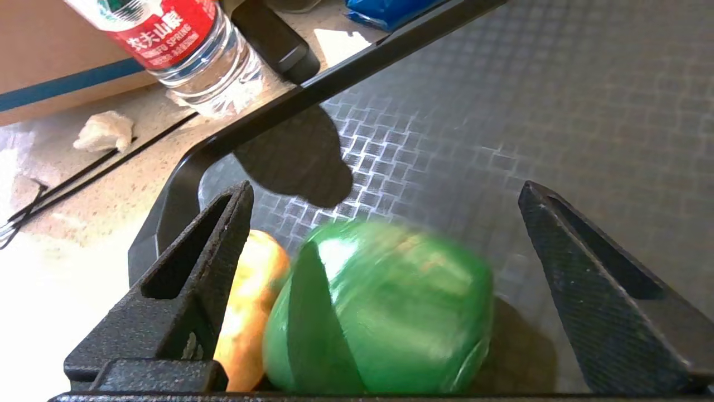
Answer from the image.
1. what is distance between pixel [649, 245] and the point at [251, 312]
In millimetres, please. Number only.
180
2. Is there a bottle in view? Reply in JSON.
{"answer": true}
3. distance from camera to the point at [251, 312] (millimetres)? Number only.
156
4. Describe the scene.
Two dark gripper fingers reach over a dark tray with a textured grid bottom, where a shiny green object sits beside an orange one. Outside the tray, a clear bottle with a red label stands on a light surface, near a crumpled white scrap and some black cables.
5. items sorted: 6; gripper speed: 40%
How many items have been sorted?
6 items
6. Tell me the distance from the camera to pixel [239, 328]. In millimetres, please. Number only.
155
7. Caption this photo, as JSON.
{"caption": "A gripper over a shiny green object and an orange one in a dark textured tray"}
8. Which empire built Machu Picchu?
The Inca Empire built Machu Picchu.
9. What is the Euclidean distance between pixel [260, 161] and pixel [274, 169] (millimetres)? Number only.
14
